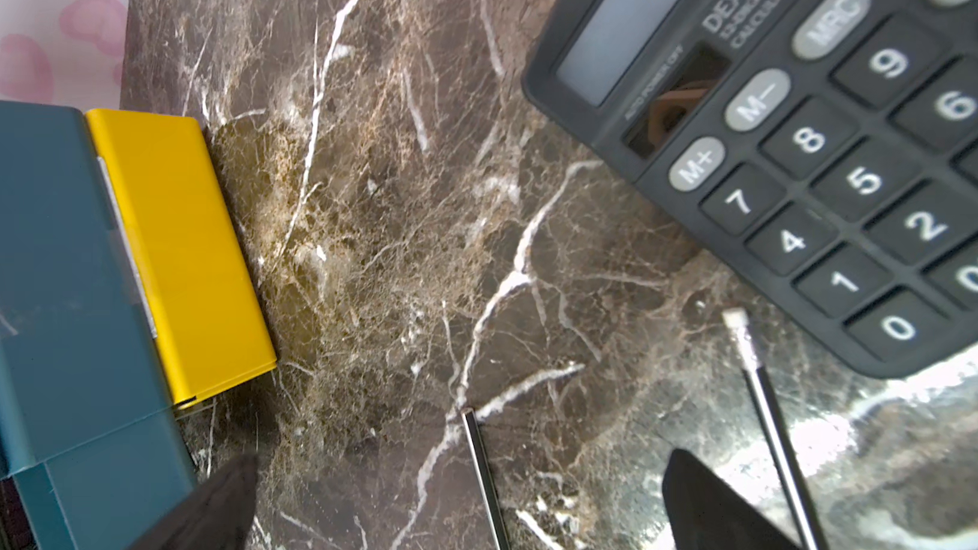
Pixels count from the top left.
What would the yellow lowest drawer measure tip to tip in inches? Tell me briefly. It's about 8.0 inches long.
